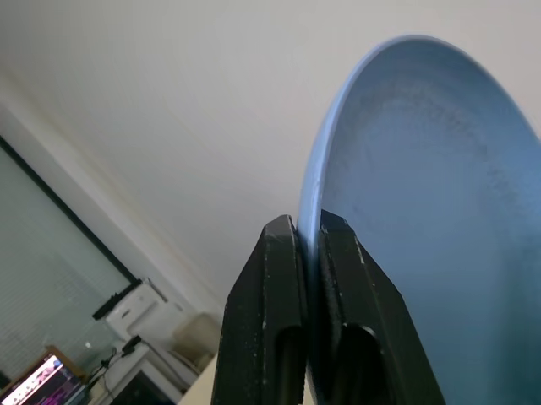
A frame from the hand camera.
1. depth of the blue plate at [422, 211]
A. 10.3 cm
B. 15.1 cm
B. 15.1 cm
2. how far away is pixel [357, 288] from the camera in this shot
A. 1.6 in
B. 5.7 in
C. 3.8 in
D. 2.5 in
D. 2.5 in
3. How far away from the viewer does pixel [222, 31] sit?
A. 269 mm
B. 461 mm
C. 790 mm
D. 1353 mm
C. 790 mm
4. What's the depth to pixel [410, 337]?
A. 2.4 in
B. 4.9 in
A. 2.4 in
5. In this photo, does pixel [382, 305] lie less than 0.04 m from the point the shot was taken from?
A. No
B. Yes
A. No
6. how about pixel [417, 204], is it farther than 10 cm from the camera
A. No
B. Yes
B. Yes
